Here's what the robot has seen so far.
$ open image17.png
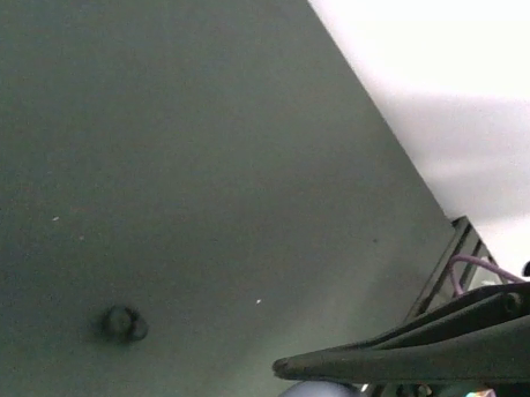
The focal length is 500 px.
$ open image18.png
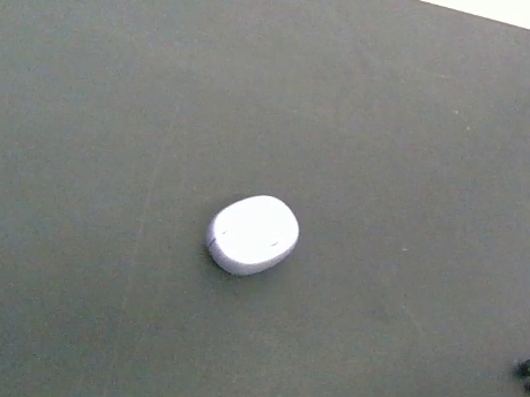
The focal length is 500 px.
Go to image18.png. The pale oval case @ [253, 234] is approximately 62 mm in width.
